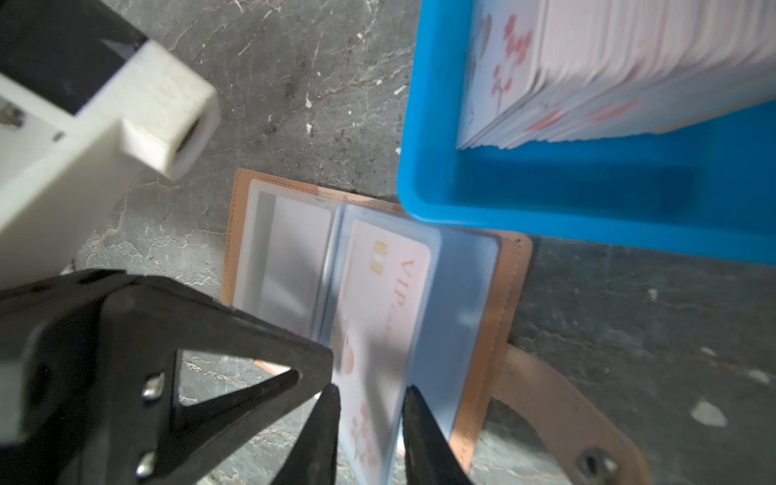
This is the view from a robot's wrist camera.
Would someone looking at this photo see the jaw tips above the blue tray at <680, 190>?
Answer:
No.
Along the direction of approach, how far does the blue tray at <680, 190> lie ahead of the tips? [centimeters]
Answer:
2.3 centimeters.
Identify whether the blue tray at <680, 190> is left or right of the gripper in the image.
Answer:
Right.
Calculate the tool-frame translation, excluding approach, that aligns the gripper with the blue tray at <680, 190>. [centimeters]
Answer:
9.7 centimeters right / 6.3 centimeters up.
